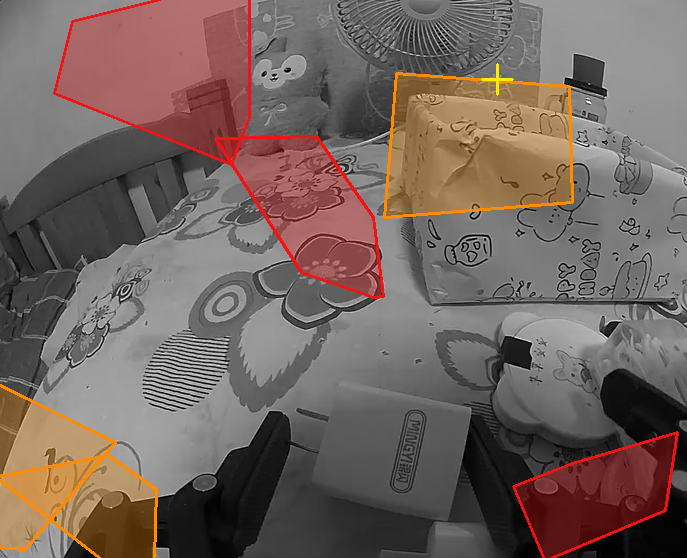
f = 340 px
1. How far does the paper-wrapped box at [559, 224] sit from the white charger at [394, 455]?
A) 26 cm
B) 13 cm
B
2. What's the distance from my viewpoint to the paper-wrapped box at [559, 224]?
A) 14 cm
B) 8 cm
A
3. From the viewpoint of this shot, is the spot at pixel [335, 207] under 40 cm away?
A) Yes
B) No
A
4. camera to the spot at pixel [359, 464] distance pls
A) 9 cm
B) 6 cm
A
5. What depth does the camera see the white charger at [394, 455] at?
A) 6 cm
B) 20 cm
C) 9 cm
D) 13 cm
C
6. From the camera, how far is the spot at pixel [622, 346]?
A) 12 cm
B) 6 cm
A
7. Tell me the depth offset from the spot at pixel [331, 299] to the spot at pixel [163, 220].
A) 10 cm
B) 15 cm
B
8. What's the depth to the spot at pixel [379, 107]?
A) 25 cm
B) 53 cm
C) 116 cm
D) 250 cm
B
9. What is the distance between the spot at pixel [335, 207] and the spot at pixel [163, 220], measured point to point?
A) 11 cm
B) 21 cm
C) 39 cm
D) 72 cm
B
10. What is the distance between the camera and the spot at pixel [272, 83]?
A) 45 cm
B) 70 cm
A
